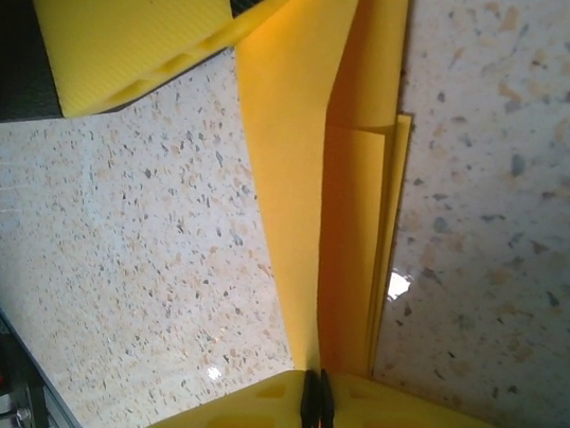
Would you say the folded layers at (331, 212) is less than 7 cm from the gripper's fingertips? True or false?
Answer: True.
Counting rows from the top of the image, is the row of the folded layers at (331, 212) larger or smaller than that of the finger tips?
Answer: Smaller.
